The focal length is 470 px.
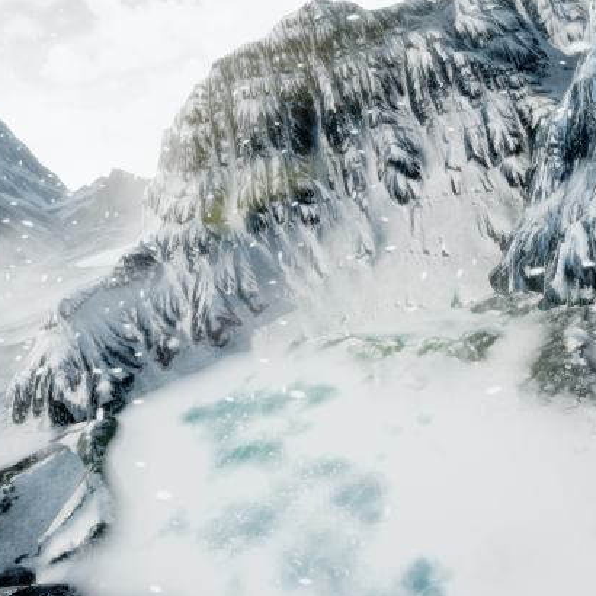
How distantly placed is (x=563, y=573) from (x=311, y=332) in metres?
3.85

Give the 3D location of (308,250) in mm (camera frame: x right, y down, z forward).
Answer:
(157, -807, 7656)

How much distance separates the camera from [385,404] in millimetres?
4748

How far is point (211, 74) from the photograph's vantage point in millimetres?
9147

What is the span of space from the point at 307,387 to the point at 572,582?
300cm

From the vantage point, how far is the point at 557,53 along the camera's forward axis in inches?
339

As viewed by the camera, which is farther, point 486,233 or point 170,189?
point 170,189

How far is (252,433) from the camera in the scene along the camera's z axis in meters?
4.93

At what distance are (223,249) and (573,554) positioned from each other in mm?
5977

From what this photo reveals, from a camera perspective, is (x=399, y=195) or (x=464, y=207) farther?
(x=399, y=195)

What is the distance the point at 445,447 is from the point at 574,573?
1260 mm

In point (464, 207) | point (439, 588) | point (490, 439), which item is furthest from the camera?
point (464, 207)

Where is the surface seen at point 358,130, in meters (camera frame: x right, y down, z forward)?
(1.11, -3.15, 8.45)

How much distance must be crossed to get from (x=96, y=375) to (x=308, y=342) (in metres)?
2.79

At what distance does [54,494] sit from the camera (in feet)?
14.5

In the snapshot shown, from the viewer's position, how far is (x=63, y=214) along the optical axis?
37.4 metres

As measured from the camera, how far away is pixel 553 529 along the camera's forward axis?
10.6ft

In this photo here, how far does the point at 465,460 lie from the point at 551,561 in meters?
0.96

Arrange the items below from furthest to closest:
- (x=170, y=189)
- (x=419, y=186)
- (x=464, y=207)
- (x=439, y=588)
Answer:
1. (x=170, y=189)
2. (x=419, y=186)
3. (x=464, y=207)
4. (x=439, y=588)

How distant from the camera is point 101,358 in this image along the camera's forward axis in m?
6.22

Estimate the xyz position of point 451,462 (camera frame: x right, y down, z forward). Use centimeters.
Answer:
(119, 127, 399)

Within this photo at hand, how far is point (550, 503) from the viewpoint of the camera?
3.41 meters

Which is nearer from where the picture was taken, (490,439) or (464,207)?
(490,439)
